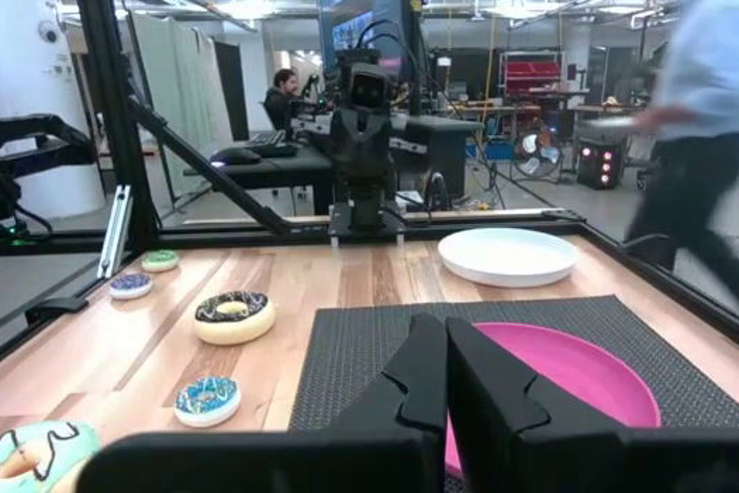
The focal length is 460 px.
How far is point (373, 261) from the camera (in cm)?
67.7
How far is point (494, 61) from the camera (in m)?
3.516
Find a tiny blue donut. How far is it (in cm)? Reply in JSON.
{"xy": [209, 399], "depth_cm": 35.5}
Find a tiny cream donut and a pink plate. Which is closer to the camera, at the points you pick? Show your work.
Tiny cream donut: at (237, 314), depth ≈ 46.3 cm
Pink plate: at (582, 366), depth ≈ 39.1 cm
Compare the depths: 39.1 < 46.3
Answer: pink plate
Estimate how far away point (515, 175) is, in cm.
374.5
